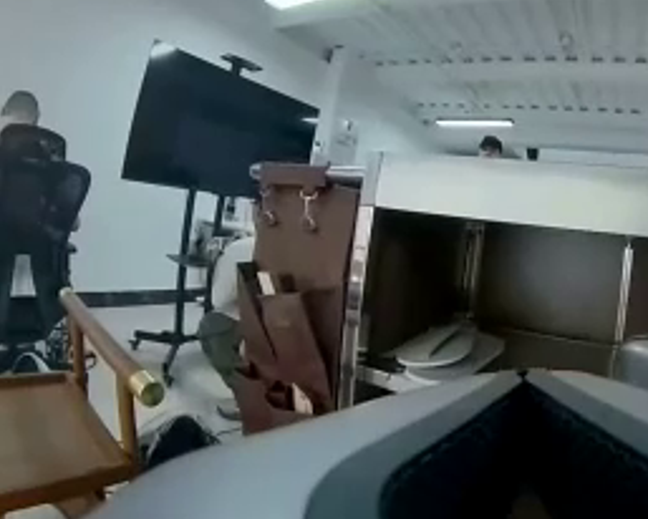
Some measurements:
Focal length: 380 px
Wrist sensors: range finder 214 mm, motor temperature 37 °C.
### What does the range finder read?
214 mm

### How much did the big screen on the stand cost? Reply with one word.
Unknown

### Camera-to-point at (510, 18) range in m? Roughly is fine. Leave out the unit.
2.6

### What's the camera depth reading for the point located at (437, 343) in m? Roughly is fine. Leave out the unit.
0.6

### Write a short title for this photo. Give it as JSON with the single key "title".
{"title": "Office with a large screen on a stand and a brown hanging organizer"}

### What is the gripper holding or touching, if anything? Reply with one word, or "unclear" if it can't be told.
Unclear

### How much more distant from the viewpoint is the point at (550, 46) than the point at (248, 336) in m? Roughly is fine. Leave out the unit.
2.1

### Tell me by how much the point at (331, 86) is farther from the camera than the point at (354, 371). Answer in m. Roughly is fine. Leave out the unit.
3.7

